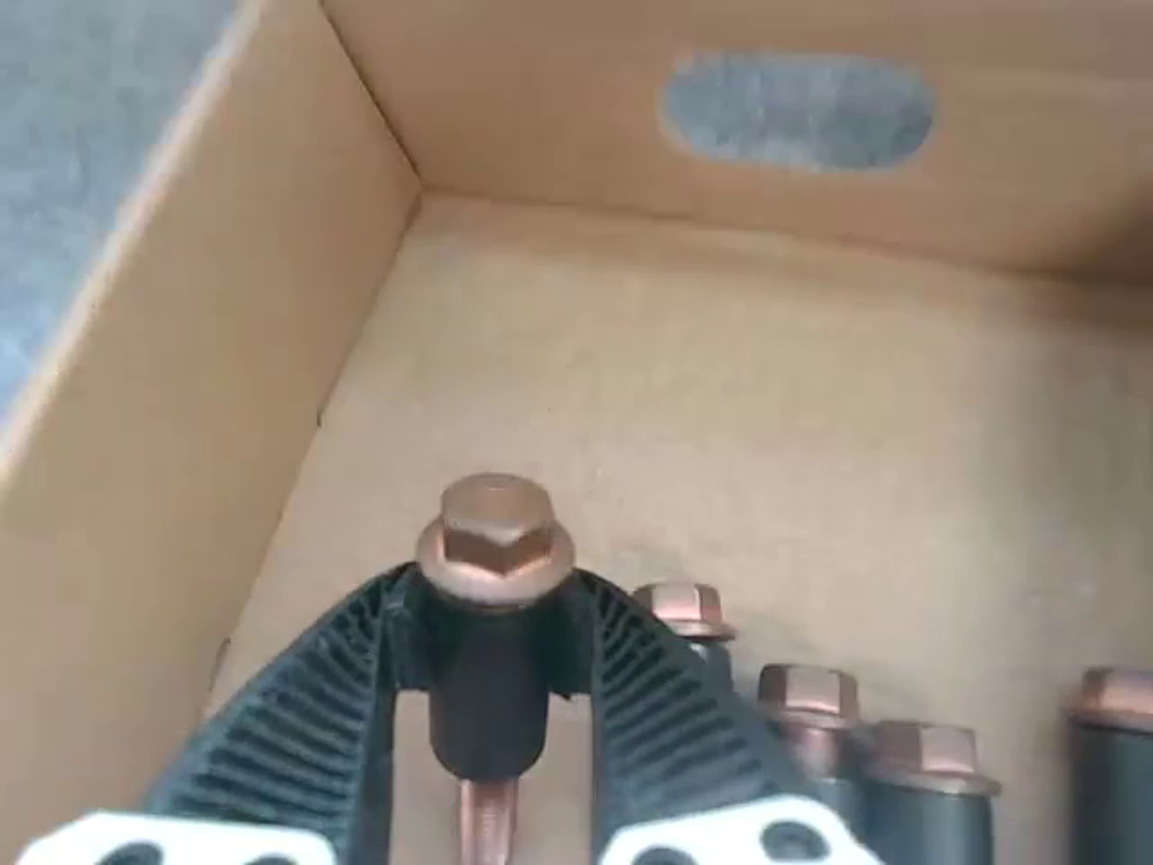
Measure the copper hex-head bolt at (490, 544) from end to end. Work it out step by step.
Real span ≈ 1.8 cm
Edge pixels: (427, 577), (552, 512)
Span in pixels = √((552 − 427)² + (577 − 512)²) = 141 px
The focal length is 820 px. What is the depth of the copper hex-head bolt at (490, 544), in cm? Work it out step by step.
Distance from the camera = focal length × real span / span in pixels = 820 × 1.8 / 141 = 10.5 cm
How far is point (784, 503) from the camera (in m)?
0.174
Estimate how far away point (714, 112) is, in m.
0.208
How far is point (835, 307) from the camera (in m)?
0.188
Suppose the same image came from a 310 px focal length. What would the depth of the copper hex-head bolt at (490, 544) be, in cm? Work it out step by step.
Distance from the camera = focal length × real span / span in pixels = 310 × 1.8 / 141 = 4.0 cm
